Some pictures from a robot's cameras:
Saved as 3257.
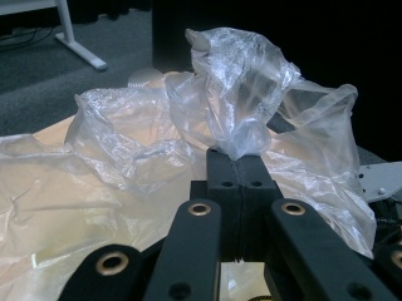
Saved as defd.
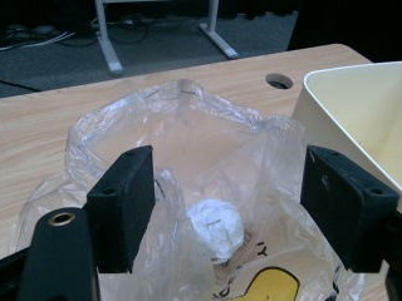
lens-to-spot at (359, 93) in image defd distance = 27 centimeters
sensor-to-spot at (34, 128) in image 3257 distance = 126 centimeters
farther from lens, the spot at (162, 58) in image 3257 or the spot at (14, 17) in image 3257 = the spot at (14, 17) in image 3257
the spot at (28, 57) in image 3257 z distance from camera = 164 centimeters
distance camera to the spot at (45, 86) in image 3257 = 148 centimeters
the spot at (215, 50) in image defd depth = 184 centimeters
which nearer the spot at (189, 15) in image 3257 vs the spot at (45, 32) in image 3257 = the spot at (189, 15) in image 3257
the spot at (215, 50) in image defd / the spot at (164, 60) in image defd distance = 38 centimeters
